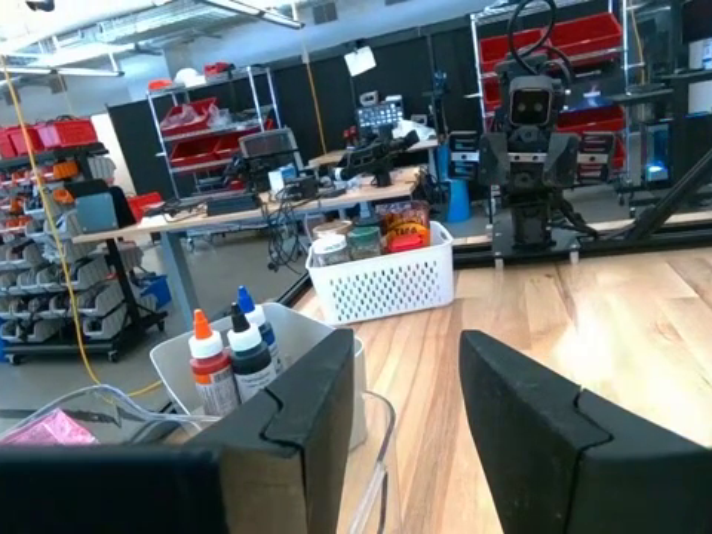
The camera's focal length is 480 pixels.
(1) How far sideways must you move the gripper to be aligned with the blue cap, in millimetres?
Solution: left 125 mm
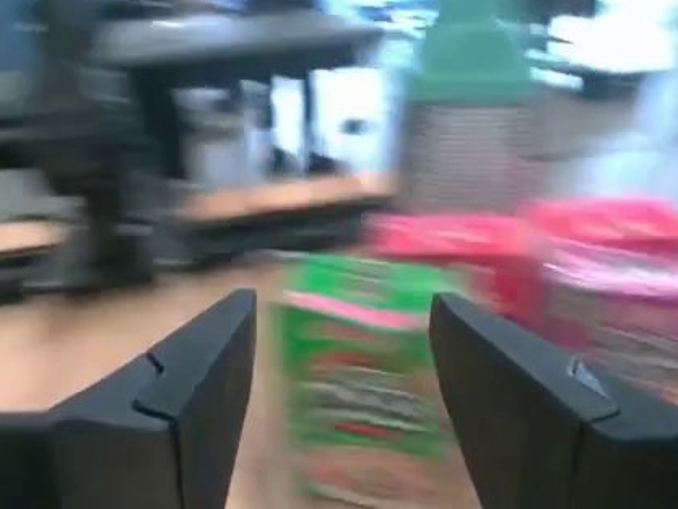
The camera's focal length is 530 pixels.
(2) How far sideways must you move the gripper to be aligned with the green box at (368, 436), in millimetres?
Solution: right 16 mm
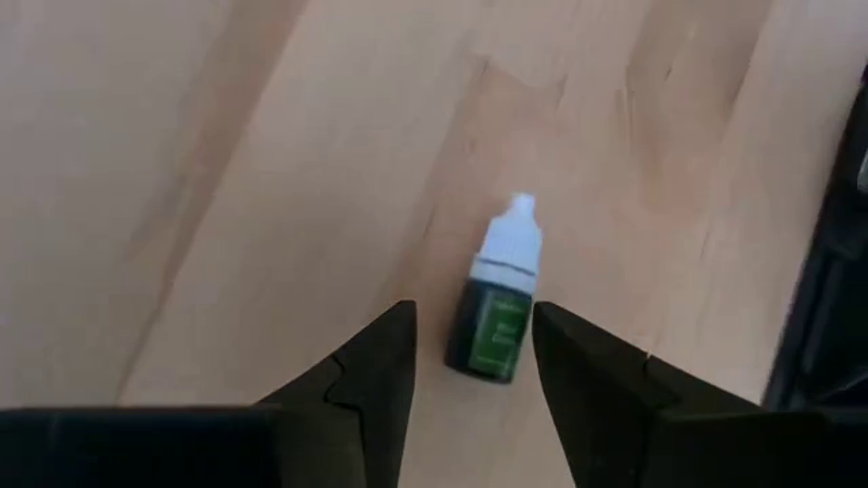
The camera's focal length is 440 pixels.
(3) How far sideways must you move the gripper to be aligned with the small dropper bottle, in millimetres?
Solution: right 4 mm
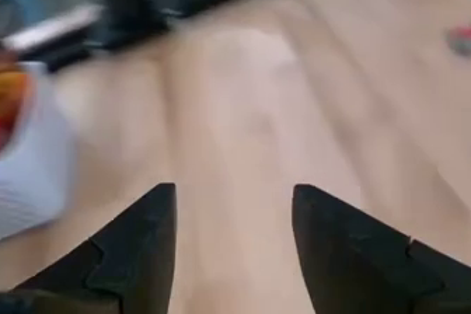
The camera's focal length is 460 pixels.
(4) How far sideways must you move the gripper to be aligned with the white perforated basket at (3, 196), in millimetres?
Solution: left 165 mm
